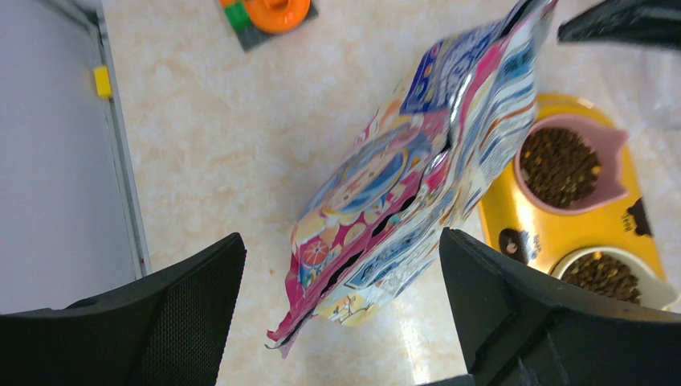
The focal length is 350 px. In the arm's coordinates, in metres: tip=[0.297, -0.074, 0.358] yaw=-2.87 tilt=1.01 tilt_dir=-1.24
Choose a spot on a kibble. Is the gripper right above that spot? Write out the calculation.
Kibble: pixel (559, 161)
Where the gripper would land: (353, 239)
Error right in the image ≈ 0.246 m
Error up in the image ≈ 0.103 m
Image right, in the arm's axes = (cos(yaw), sin(yaw)) = (cos(-2.87), sin(-2.87)) = (-0.963, -0.268)
Image up, in the arm's axes = (-sin(yaw), cos(yaw)) = (0.268, -0.963)
Move = error right × image right + error up × image up = 0.246 × (-0.963, -0.268) + 0.103 × (0.268, -0.963) = (-0.209, -0.165) m
Goal = tip + move = (0.297, -0.074) + (-0.209, -0.165) = (0.088, -0.239) m
Distance to move = √((-0.209)² + (-0.165)²) = 0.266 m
Lined up (within 0.02 m)? 0.266 ≥ 0.02, so no
